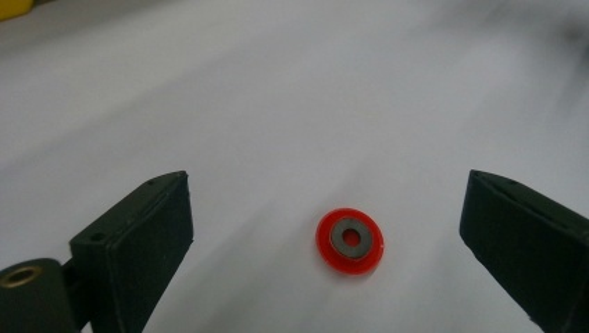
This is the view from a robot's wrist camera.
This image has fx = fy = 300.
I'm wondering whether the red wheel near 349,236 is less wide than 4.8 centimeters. Yes
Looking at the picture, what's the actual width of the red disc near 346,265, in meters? 0.030 meters
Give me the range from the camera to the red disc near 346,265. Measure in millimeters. 126 millimeters
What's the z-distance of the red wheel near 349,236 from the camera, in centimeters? 13.2 centimeters
